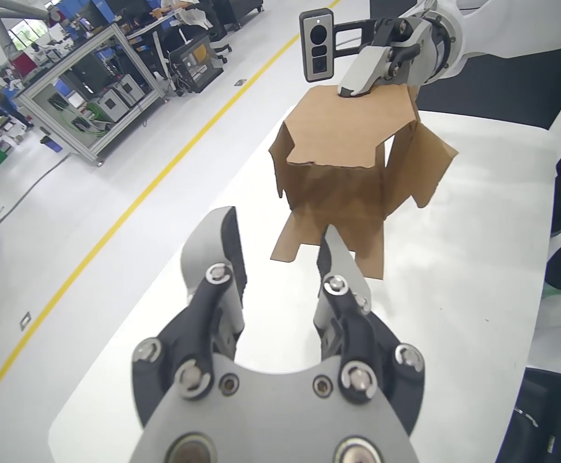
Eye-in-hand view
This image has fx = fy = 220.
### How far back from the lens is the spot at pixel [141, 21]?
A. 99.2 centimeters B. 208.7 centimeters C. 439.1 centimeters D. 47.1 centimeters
B

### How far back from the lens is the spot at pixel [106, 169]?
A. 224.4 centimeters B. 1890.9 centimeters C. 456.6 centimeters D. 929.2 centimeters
A

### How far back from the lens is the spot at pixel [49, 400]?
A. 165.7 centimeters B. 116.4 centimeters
B

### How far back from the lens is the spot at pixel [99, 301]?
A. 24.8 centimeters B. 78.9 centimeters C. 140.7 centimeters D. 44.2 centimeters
C

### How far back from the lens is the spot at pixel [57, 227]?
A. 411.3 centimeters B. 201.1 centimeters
B

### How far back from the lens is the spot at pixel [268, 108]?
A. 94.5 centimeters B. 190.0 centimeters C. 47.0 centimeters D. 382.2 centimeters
B

